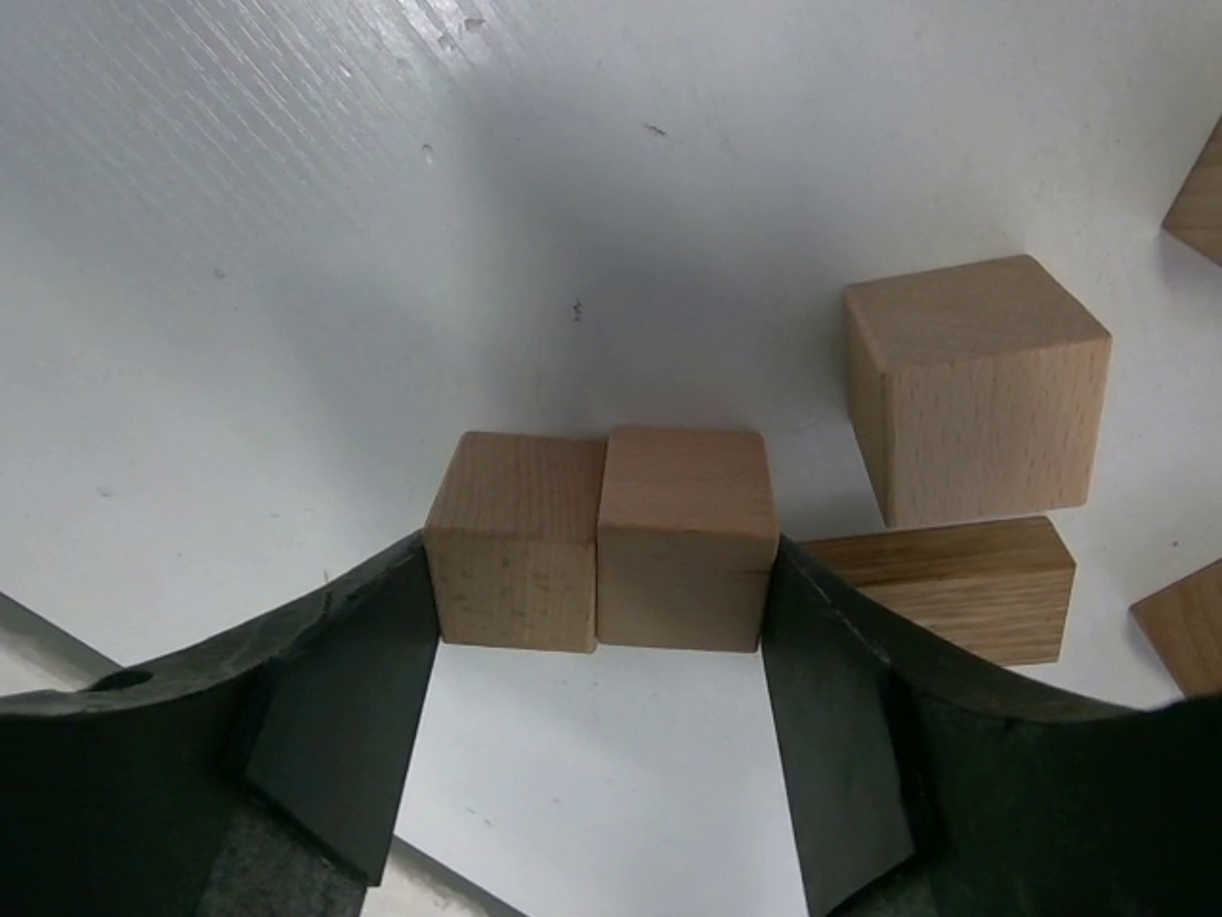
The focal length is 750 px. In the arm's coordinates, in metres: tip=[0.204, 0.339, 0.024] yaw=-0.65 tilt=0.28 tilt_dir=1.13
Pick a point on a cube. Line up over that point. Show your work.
Cube: pixel (978, 362)
Going straight down, the gripper lands at: (599, 547)
Offset right in the picture ≈ 0.055 m
Offset up in the picture ≈ 0.052 m
Picture right, in the arm's axes = (cos(yaw), sin(yaw)) = (cos(-0.65), sin(-0.65)) = (0.796, -0.605)
Picture up, in the arm's axes = (-sin(yaw), cos(yaw)) = (0.605, 0.796)
Move = offset right · picture right + offset up · picture up = 0.055 · (0.796, -0.605) + 0.052 · (0.605, 0.796) = (0.075, 0.008) m
Target = tip + move = (0.204, 0.339) + (0.075, 0.008) = (0.279, 0.347) m
Distance to move = √(0.075² + 0.008²) = 0.075 m
Lined up before the move (within 0.02 m)? 0.075 ≥ 0.02, so no
